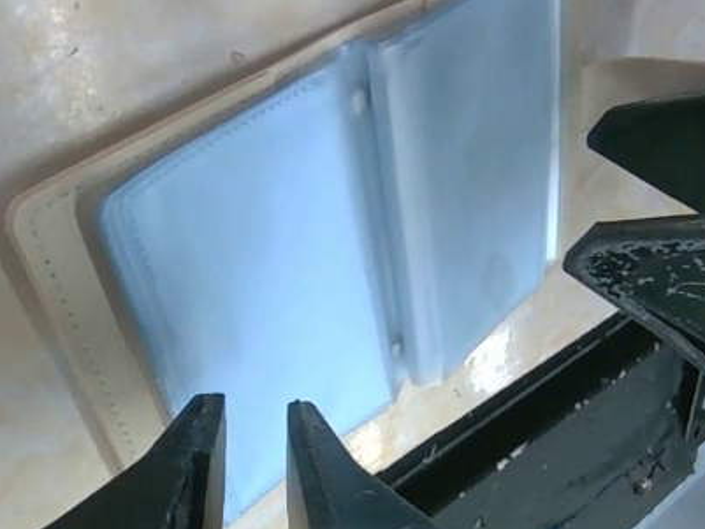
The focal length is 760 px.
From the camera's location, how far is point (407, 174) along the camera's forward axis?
180mm

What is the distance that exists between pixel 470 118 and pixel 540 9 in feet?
0.114

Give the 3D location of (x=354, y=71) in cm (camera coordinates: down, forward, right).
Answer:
(-4.0, 16.5, 0.0)

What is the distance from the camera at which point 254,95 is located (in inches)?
5.94

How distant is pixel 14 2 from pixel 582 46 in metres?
0.161

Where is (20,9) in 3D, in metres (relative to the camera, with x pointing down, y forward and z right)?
(-0.041, 0.118, -0.053)

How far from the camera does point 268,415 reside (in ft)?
0.584

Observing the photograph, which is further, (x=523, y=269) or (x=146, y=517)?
(x=523, y=269)

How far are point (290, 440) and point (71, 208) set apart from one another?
0.058m

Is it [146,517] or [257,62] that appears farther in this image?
[257,62]

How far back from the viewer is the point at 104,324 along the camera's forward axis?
147 millimetres

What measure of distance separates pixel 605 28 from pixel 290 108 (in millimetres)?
118

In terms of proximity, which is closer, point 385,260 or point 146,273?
point 146,273

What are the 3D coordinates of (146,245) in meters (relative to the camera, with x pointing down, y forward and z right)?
(-0.004, 0.140, -0.039)

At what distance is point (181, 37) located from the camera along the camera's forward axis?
0.457 feet

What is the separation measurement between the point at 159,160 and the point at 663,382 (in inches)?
11.45

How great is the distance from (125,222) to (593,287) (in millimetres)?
102

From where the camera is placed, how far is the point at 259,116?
0.494ft

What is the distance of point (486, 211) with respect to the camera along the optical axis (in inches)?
8.16

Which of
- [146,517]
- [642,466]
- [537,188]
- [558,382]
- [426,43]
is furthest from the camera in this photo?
[642,466]

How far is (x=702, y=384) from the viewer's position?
370mm

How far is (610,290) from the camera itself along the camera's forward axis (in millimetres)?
173

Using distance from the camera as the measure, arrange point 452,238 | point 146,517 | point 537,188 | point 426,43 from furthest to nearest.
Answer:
point 537,188, point 452,238, point 426,43, point 146,517
